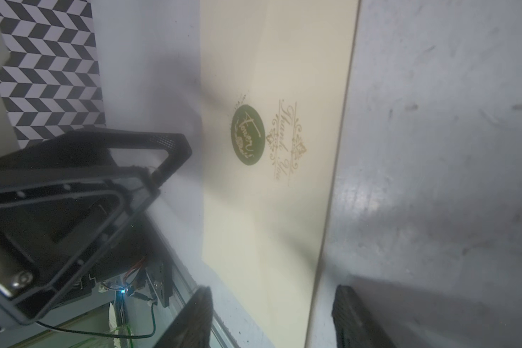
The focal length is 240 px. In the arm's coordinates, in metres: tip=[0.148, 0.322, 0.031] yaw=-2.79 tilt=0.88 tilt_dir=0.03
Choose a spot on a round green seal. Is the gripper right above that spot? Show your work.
Round green seal: at (247, 128)
Where the gripper would land: (303, 268)
Gap right in the image ≈ -0.039 m
Gap up in the image ≈ 0.058 m
Image right, in the arm's axes = (cos(yaw), sin(yaw)) = (cos(-2.79), sin(-2.79)) = (-0.939, -0.344)
Image up, in the arm's axes = (-sin(yaw), cos(yaw)) = (0.344, -0.939)
Move = gap right · image right + gap up · image up = -0.039 · (-0.939, -0.344) + 0.058 · (0.344, -0.939) = (0.057, -0.041) m
New position = tip + move = (0.148, 0.322) + (0.057, -0.041) = (0.205, 0.281) m
Length of the move = √(0.057² + (-0.041)²) = 0.070 m
Lined up (within 0.02 m)? 0.070 ≥ 0.02, so no
